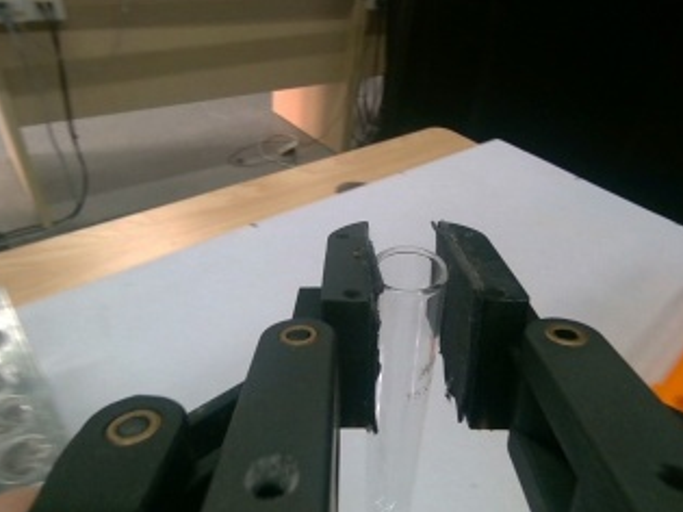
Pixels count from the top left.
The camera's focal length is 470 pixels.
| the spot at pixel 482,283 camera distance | 81 mm |
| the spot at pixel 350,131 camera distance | 2007 mm |
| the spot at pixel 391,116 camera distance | 1562 mm |
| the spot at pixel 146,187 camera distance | 1735 mm |
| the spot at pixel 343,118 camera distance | 1957 mm |
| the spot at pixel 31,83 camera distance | 1284 mm |
